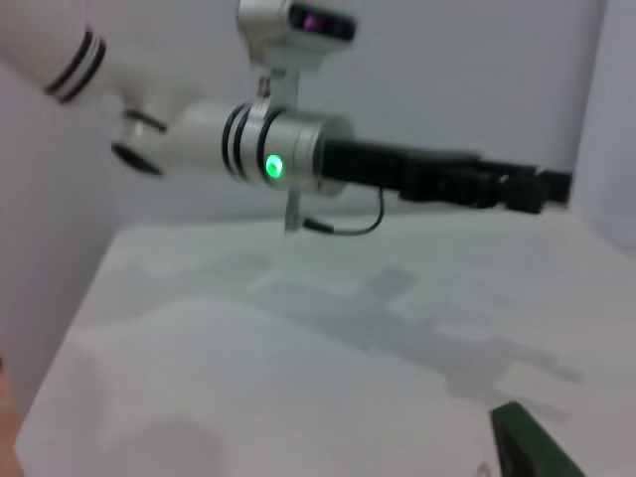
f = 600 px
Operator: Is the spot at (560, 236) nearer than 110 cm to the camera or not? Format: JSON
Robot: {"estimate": true}
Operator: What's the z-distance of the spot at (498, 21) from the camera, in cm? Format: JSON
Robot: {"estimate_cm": 70.4}
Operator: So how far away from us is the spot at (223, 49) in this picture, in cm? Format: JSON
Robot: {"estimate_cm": 66.2}
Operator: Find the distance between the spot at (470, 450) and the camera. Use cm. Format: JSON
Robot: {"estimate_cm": 40.6}
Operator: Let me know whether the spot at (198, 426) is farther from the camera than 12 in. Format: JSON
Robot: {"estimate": true}
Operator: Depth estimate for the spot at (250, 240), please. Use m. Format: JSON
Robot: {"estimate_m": 0.710}
